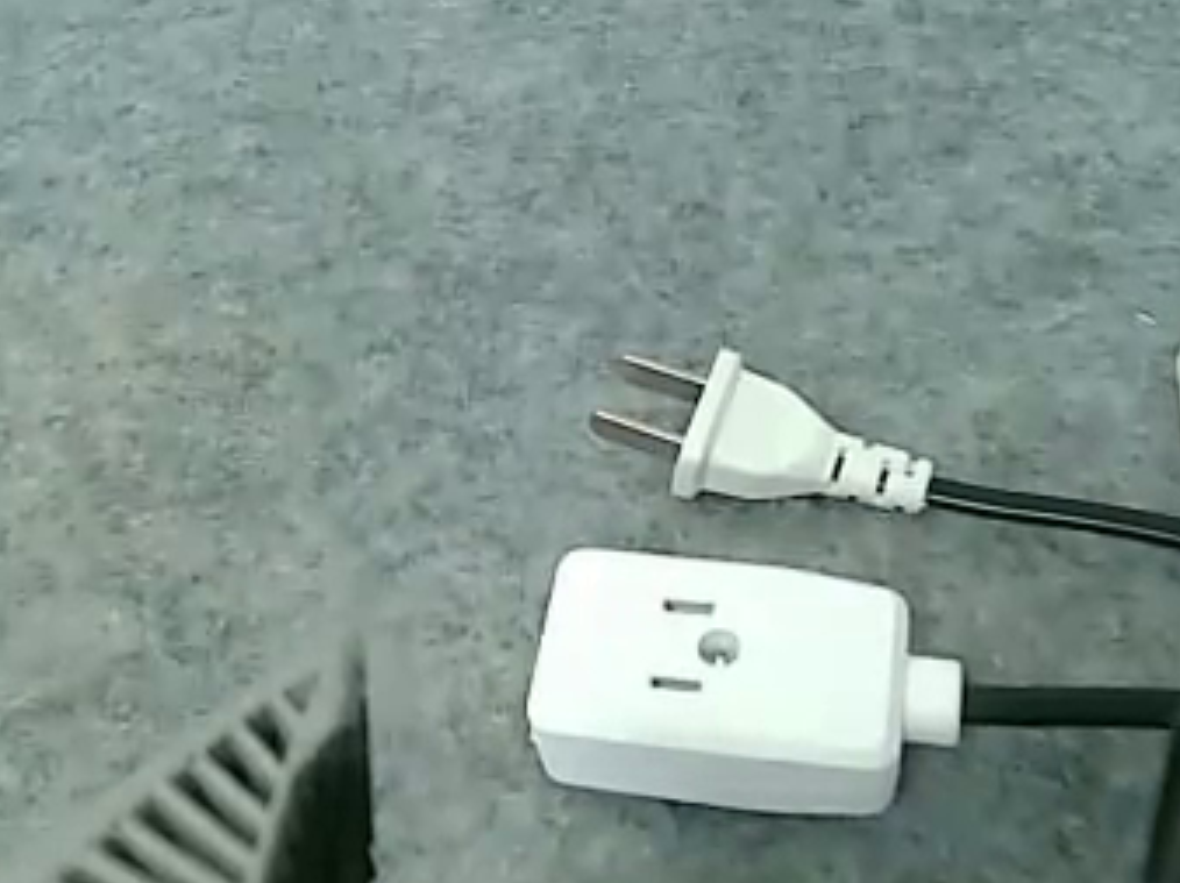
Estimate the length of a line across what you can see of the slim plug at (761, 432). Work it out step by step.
True span ≈ 2.0 cm
Edges: (757, 498), (765, 377)
Apparent span = √((765 - 757)² + (498 - 377)²) = 121 px
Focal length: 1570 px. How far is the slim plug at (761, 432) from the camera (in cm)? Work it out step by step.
Distance = focal length × true span / apparent span = 1570 × 2.0 / 121 = 26.0 cm
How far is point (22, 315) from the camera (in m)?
0.29
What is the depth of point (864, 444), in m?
0.25
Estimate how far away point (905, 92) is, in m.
0.31
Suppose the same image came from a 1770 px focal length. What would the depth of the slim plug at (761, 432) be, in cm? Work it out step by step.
Distance = focal length × true span / apparent span = 1770 × 2.0 / 121 = 29.3 cm
